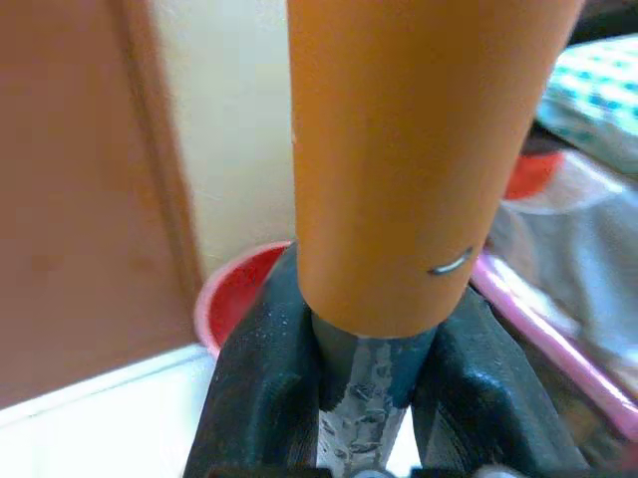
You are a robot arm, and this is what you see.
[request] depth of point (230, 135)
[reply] 63.5 cm
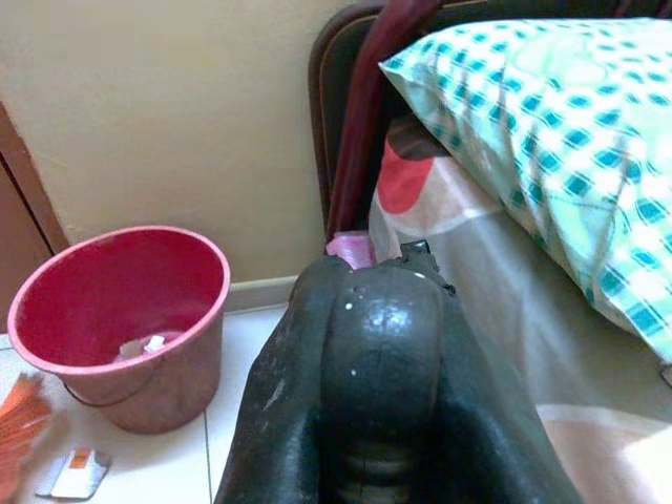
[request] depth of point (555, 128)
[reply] 32.7 cm
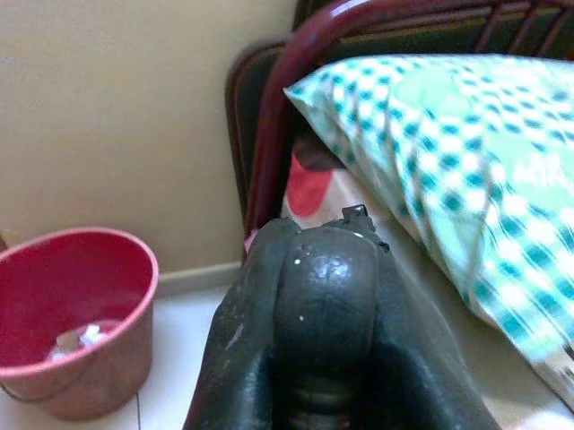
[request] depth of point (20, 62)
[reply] 49.0 cm
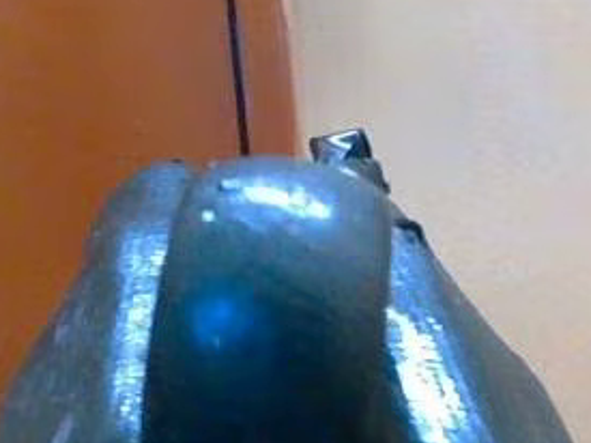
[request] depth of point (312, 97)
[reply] 61.1 cm
